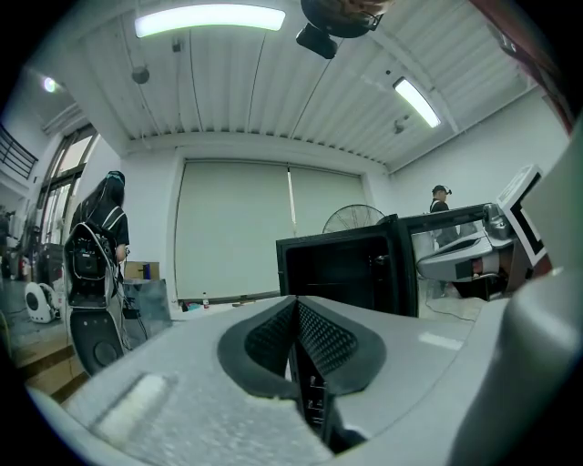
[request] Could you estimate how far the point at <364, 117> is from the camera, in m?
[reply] 1.71m
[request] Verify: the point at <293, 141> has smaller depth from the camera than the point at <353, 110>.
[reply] No
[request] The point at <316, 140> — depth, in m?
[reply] 2.24m
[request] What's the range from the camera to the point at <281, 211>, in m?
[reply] 2.12m
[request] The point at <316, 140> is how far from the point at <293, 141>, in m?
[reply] 0.44m
